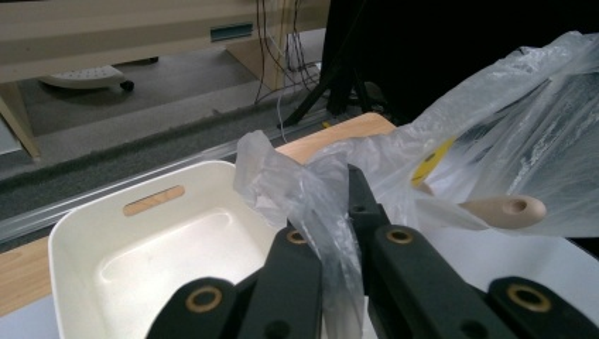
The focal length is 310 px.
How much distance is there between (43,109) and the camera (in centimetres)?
141.3

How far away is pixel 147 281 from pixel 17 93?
5.101 ft

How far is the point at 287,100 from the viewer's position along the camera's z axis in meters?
1.72

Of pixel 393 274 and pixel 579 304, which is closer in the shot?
pixel 393 274

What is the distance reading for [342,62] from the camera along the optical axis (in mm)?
1491

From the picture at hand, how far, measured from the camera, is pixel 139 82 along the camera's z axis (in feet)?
5.43

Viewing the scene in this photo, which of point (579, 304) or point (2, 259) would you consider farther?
point (579, 304)

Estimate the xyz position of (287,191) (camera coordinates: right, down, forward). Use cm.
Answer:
(-0.4, 0.6, 9.1)

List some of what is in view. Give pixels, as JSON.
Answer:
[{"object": "wooden spoon", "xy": [495, 211]}]

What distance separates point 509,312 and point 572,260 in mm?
570

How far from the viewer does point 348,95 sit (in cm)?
166.0

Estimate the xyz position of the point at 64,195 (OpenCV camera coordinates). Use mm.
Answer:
(-876, 96, 1131)

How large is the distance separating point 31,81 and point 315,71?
1537mm

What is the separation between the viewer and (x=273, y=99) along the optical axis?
5.634 feet

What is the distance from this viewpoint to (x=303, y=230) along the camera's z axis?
7.7 centimetres

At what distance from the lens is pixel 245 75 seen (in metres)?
1.85

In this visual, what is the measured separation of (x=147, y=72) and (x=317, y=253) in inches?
77.07

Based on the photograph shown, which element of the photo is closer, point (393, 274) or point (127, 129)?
point (393, 274)
